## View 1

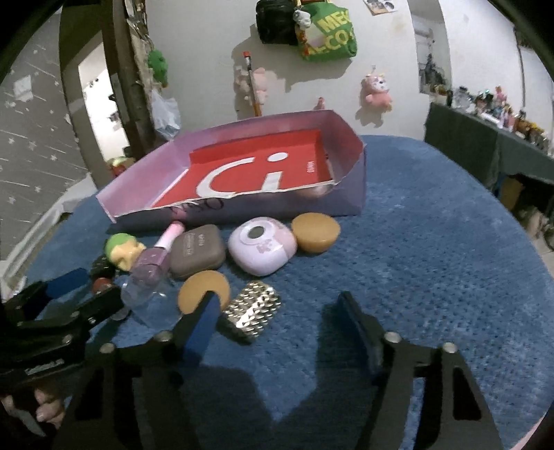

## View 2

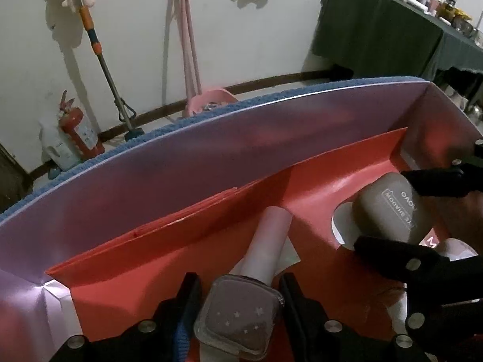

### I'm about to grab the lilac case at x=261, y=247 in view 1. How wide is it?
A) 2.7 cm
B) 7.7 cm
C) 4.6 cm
C) 4.6 cm

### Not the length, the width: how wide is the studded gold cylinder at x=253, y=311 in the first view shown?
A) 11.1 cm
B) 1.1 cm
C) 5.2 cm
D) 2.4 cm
D) 2.4 cm

